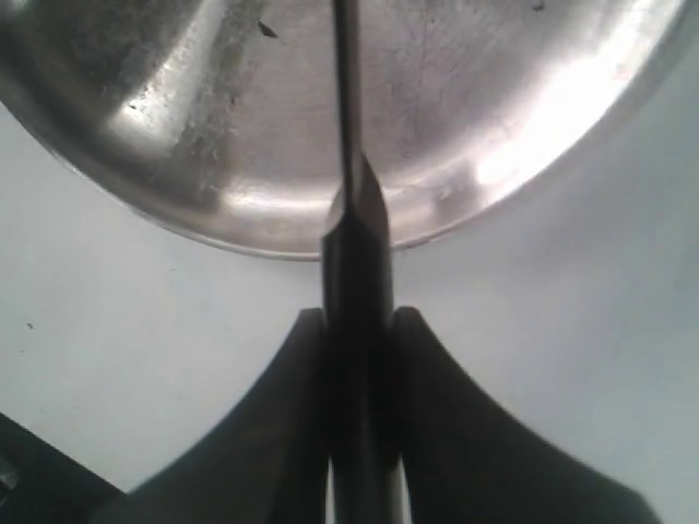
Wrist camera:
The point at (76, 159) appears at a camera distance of 22 centimeters.
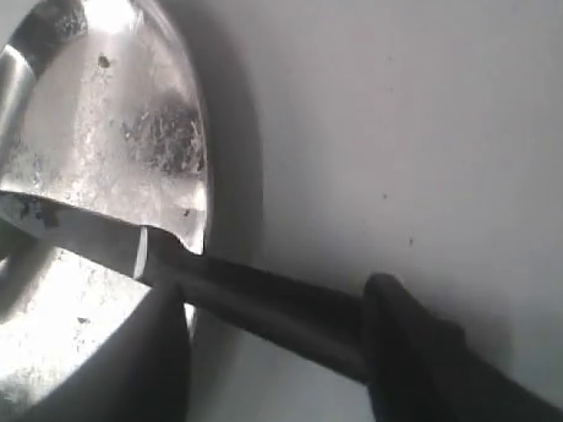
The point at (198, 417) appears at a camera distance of 22 centimeters.
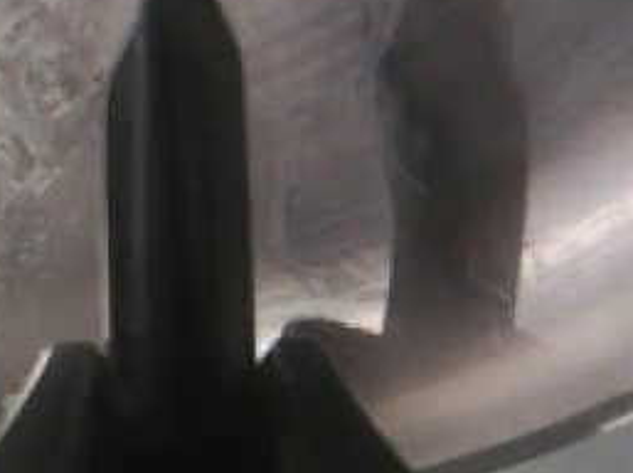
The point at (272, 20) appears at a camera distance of 14 centimeters.
